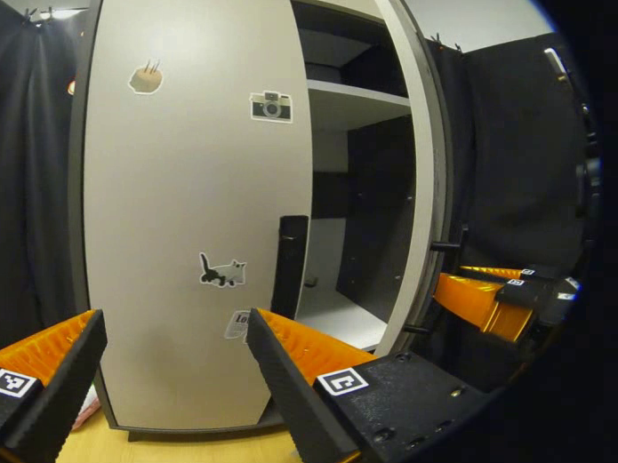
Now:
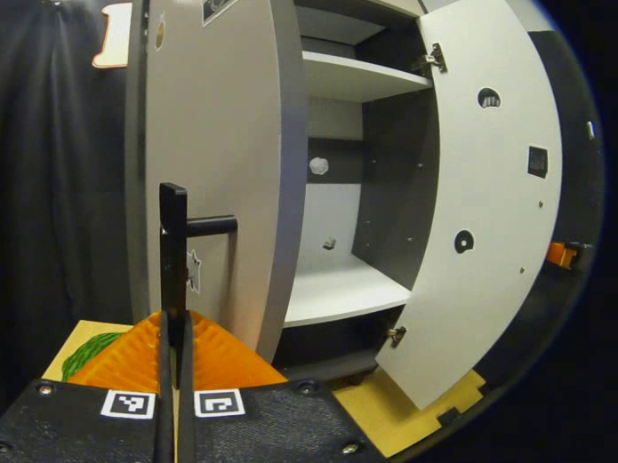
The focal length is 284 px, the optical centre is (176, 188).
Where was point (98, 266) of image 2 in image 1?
[72, 297]
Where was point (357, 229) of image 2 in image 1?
[342, 266]
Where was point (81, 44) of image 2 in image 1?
[59, 69]
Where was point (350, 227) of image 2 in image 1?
[336, 264]
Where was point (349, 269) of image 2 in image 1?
[331, 310]
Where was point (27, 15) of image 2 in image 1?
[4, 37]
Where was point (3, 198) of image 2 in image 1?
out of view
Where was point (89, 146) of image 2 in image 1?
[63, 174]
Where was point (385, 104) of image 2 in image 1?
[371, 132]
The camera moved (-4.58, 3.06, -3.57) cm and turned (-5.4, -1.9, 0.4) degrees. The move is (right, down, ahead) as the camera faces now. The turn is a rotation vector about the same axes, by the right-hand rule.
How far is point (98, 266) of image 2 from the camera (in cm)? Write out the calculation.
Match in image 1: (72, 297)
Lens distortion: too large to triangulate
Depth by eye ≈ 94.6 cm
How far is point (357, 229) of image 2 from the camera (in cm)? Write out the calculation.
Match in image 1: (342, 266)
Lens distortion: too large to triangulate
Depth by eye ≈ 59.2 cm
